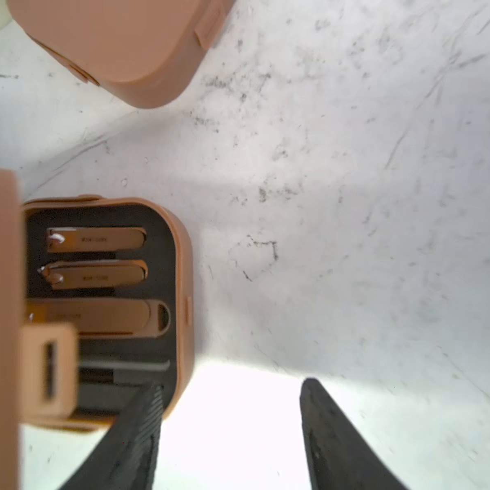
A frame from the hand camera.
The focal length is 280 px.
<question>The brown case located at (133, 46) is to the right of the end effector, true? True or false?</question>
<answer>false</answer>
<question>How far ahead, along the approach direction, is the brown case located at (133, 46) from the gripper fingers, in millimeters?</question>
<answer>Roughly 91 mm.</answer>
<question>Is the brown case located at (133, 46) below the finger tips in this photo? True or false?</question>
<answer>False.</answer>
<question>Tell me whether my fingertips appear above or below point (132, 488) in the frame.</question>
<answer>Above.</answer>
